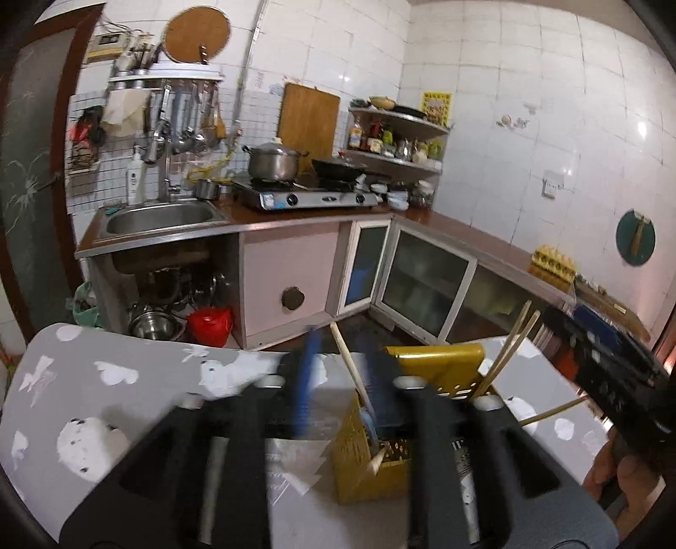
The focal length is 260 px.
- the wooden utensil located at (349, 363) depth from viewpoint: 7.3 inches.
- can see the yellow slotted utensil holder: Yes.
- range to the spot at (309, 465): 9.1 inches.
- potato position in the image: Potato not visible.
- sensor-to-grey patterned table located at (127, 380) distance: 9.8 inches.
- farther target (the egg tray, the spot at (509, 247)): The spot at (509, 247).
